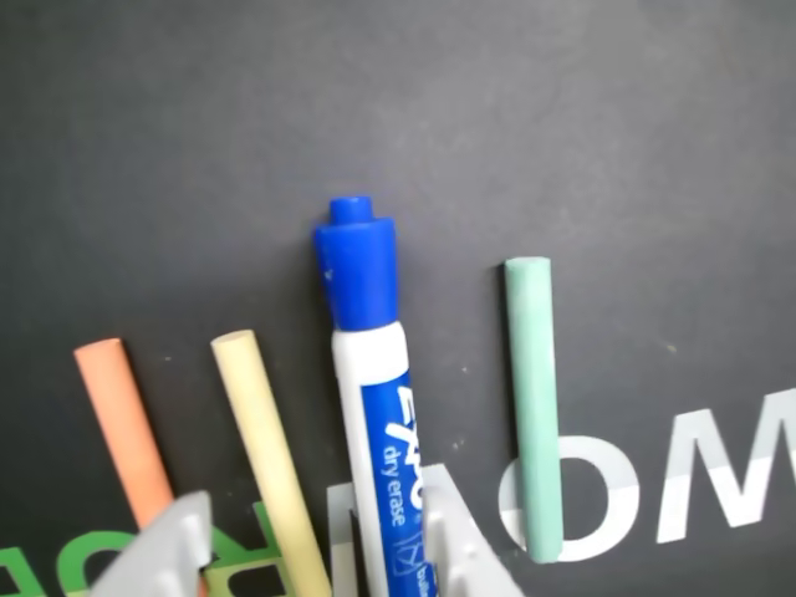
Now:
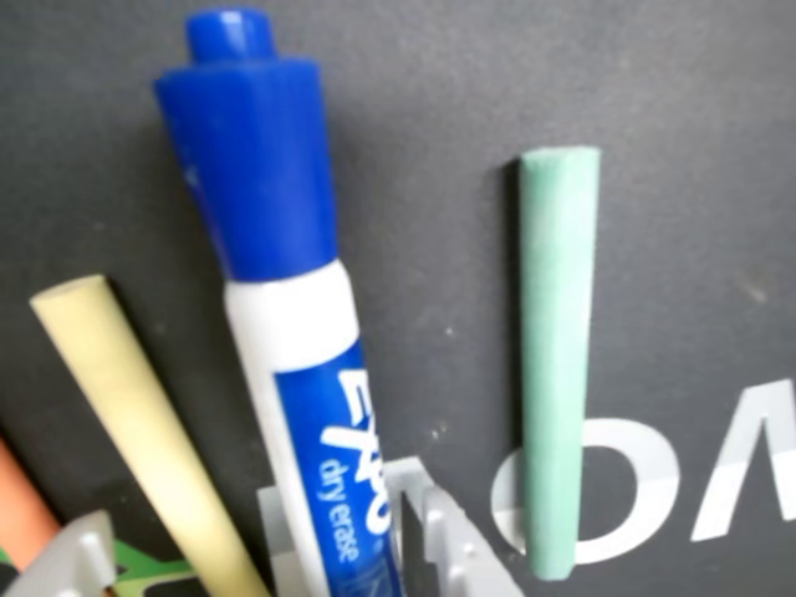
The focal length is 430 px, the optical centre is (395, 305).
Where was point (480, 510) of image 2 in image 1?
[488, 509]
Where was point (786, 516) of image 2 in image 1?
[732, 524]
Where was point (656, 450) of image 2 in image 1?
[618, 463]
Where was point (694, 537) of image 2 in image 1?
[659, 540]
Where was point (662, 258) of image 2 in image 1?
[600, 322]
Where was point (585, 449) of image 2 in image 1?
[562, 460]
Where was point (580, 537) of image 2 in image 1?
[565, 536]
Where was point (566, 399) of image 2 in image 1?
[542, 415]
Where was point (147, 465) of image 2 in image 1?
[263, 457]
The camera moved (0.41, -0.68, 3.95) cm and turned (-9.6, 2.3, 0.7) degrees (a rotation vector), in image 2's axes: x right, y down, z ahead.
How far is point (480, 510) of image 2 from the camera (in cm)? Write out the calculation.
Match in image 1: (488, 509)
Lens distortion: small
With the camera's turn undone = (488, 509) rotated by (9.6, -2.3, -0.7) degrees = (467, 424)
Parallax in y = 424 - 510 = -86 px
Pixels from centre = 424 - 305 = 119 px
Depth = (focal length * move down - pixels from centre * move ahead) / parallax = (430 * (-0.68) - 119 * 3.95) / (-86) = (-292.4 - 470.05) / (-86) = -762.45 / (-86) = 8.9 cm
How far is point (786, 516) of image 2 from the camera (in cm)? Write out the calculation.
Match in image 1: (732, 524)
Lens distortion: too large to triangulate
Estimated depth ~ 9.3 cm
